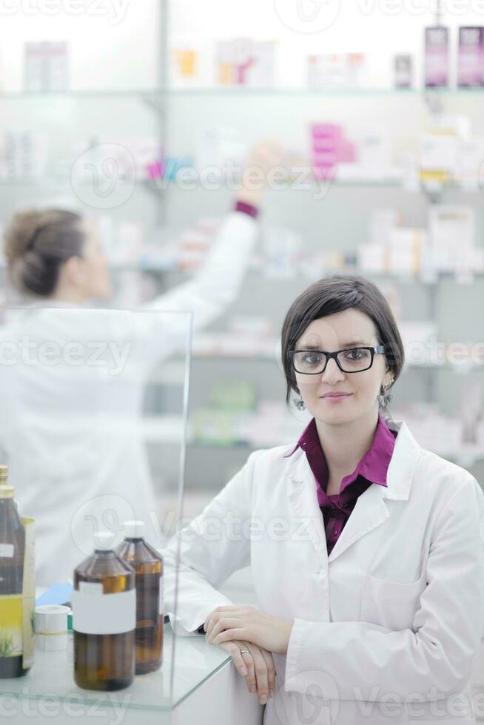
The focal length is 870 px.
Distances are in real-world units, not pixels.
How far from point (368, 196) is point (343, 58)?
2.14 ft

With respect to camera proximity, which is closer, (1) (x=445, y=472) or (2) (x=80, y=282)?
(1) (x=445, y=472)

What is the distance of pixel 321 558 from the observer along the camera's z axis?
1537mm

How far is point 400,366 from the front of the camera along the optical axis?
1.65m

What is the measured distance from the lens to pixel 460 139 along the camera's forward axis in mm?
3609

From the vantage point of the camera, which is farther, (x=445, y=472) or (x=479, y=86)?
(x=479, y=86)

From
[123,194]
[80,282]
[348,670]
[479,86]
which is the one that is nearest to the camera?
[348,670]

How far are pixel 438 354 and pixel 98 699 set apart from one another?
274 centimetres

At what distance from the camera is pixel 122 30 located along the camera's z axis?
441 centimetres

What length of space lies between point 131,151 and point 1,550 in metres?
2.98

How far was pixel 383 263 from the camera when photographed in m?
3.73

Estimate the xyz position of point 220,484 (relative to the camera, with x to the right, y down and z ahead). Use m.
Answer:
(-0.10, 0.57, 4.06)

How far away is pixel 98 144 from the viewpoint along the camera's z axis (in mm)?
4059

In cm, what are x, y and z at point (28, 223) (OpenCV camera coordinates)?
(-69, -45, 281)

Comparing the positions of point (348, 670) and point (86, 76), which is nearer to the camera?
point (348, 670)

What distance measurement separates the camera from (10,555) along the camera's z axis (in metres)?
1.29

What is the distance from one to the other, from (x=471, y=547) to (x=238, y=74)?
115 inches

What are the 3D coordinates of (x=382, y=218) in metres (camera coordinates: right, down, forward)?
(0.62, -0.63, 3.84)

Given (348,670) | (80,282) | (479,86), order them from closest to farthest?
1. (348,670)
2. (80,282)
3. (479,86)

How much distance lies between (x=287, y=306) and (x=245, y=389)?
0.48 m

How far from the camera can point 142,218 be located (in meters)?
4.41

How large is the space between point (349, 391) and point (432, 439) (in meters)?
2.19

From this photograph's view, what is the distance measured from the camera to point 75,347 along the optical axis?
5.62 ft
